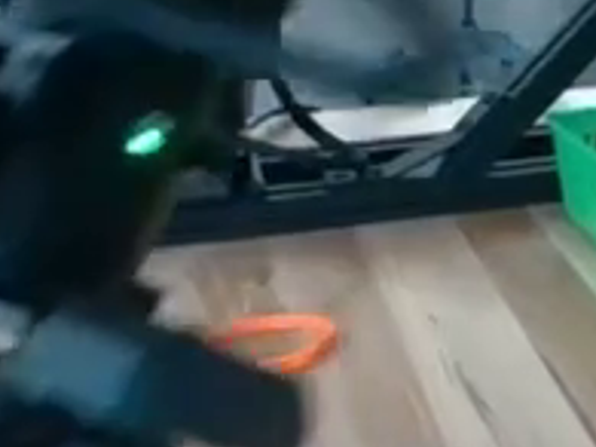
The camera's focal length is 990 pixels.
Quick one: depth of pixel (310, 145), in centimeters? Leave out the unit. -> 59.6
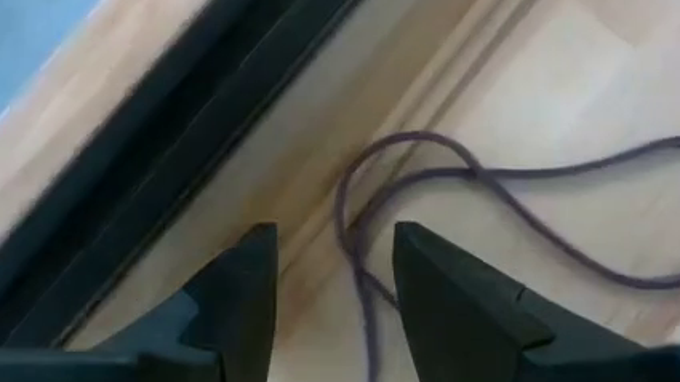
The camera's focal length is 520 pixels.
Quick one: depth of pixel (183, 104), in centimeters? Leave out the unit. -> 9.3
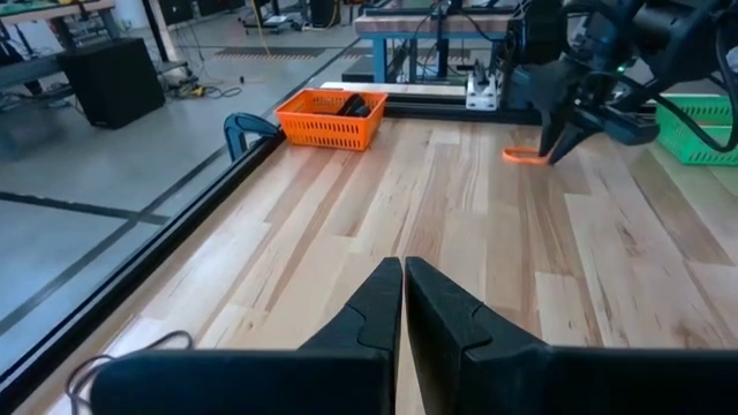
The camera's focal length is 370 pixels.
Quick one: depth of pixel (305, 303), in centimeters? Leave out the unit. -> 32.9
